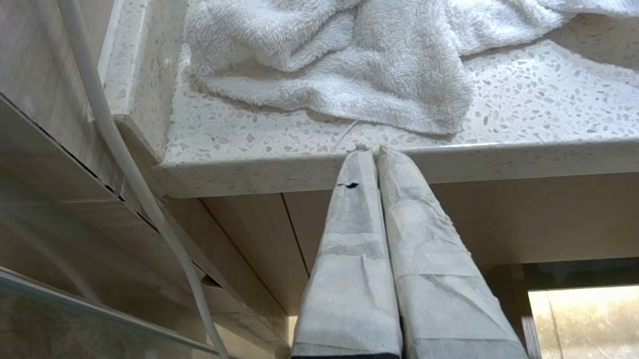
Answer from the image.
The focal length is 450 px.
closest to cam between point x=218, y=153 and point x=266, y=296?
point x=218, y=153

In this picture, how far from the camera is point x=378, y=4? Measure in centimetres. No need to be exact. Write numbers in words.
twenty-two centimetres

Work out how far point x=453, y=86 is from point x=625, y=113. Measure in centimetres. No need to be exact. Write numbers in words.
nine centimetres

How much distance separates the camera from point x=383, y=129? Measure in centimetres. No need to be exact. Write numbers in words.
twenty-two centimetres

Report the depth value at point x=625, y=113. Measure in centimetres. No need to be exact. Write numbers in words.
twenty-two centimetres

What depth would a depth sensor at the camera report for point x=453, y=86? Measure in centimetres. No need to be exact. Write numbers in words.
twenty-one centimetres

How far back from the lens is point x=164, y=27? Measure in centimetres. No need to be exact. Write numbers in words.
twenty-three centimetres

